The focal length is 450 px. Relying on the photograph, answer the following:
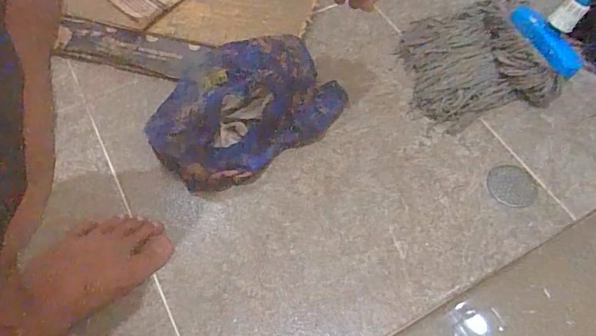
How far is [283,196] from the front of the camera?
2.004 feet

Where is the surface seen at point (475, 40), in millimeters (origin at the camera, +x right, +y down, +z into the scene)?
(280, -201, 718)

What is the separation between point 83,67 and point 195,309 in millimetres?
440

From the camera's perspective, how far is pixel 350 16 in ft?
2.63

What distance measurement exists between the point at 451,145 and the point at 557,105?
0.19 meters

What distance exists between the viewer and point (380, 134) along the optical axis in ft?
2.19

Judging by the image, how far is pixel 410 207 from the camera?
0.60 meters

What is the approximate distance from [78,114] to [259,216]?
1.060 ft

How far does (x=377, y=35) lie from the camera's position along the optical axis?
769 millimetres

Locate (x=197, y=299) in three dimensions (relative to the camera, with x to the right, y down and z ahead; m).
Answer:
(-0.120, 0.157, 0.543)

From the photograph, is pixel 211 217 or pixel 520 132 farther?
pixel 520 132

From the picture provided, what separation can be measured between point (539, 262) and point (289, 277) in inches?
14.58

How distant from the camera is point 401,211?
0.60 metres

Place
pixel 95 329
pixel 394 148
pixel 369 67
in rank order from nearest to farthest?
pixel 95 329 → pixel 394 148 → pixel 369 67

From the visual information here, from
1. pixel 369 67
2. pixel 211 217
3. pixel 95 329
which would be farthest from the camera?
pixel 369 67

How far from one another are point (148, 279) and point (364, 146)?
339 millimetres

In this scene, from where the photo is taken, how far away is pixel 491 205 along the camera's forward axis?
60.9 centimetres

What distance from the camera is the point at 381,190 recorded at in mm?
616

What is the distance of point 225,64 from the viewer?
673 mm

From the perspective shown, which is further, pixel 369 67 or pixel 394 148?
pixel 369 67

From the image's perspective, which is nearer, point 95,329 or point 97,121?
point 95,329

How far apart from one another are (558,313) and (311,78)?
1.572 feet

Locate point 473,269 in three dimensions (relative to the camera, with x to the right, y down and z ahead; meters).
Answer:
(0.216, 0.125, 0.560)
